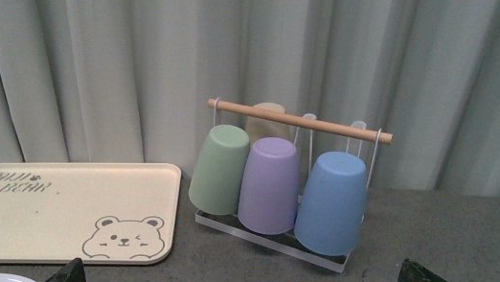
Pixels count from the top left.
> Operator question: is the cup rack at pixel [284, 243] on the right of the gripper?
Yes
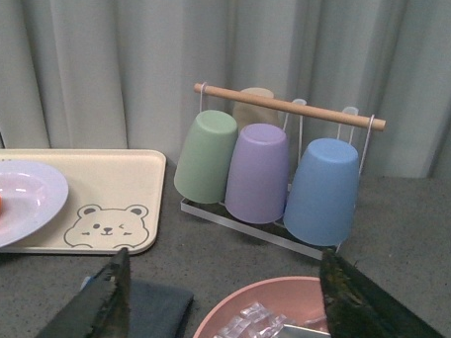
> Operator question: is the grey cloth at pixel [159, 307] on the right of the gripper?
No
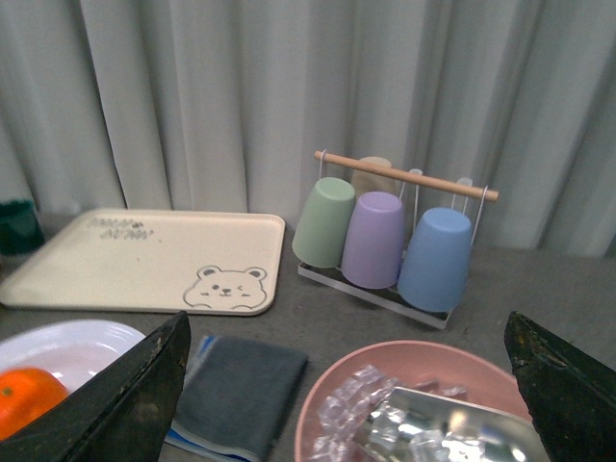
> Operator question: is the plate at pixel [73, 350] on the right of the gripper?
No
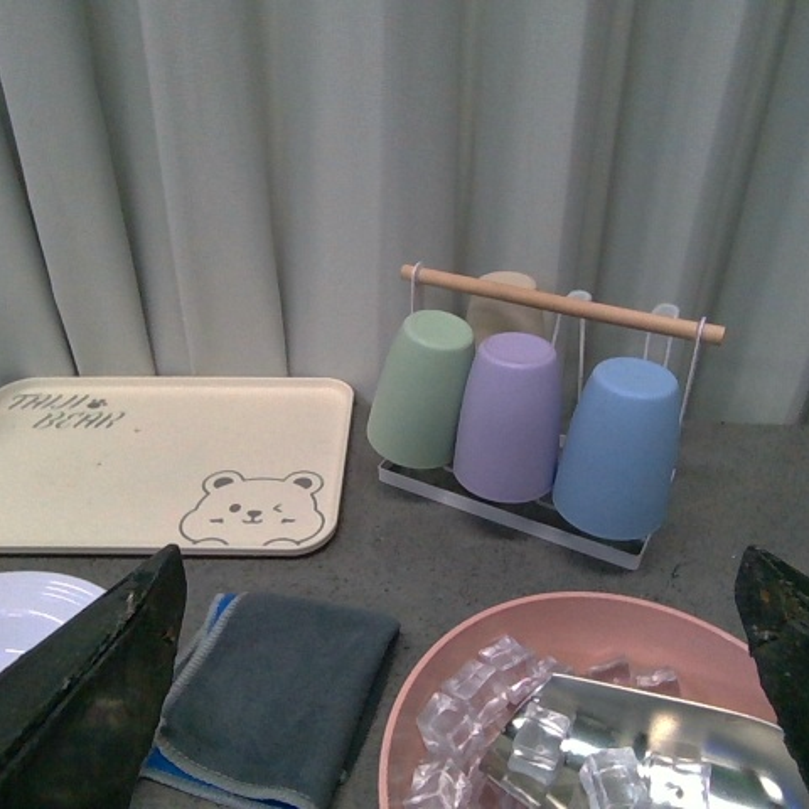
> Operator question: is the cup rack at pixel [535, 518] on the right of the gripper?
Yes
